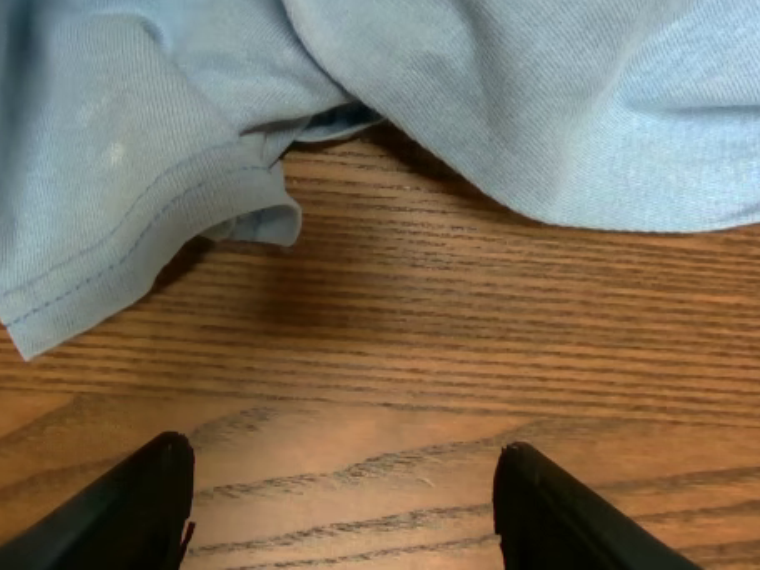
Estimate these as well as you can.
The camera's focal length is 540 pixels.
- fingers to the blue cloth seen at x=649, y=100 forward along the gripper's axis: 0.063 m
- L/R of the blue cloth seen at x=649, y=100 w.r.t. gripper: right
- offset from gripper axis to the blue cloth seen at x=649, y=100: right: 0.072 m, up: 0.052 m
